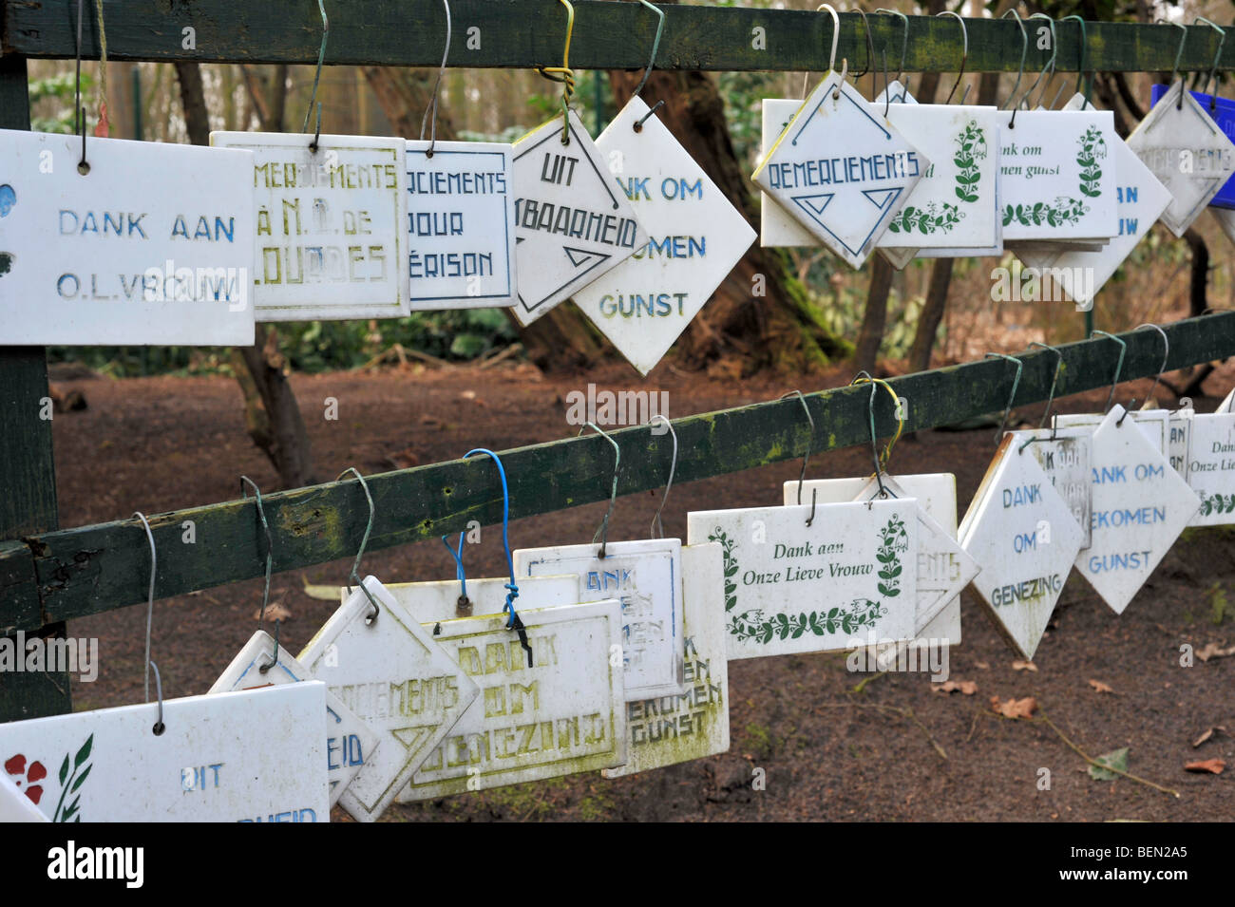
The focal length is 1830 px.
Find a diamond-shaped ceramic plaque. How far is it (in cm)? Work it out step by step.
Position in the image: (671, 243)
Endpoints: (651, 369), (658, 118)
Span in the image = √((658 - 651)² + (369 - 118)²) = 251 px
True span ≈ 18.5 cm
Distance from the camera = focal length · true span / span in the image = 1830 · 18.5 / 251 = 134.9 cm
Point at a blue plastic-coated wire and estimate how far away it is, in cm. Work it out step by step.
Position in the image: (504, 535)
Endpoints: (492, 450), (514, 627)
Span in the image = √((514 - 492)² + (627 - 450)²) = 178 px
True span ≈ 12.3 cm
Distance from the camera = focal length · true span / span in the image = 1830 · 12.3 / 178 = 126.5 cm
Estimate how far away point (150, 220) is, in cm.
114.1
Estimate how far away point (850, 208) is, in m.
1.384
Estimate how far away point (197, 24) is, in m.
1.176
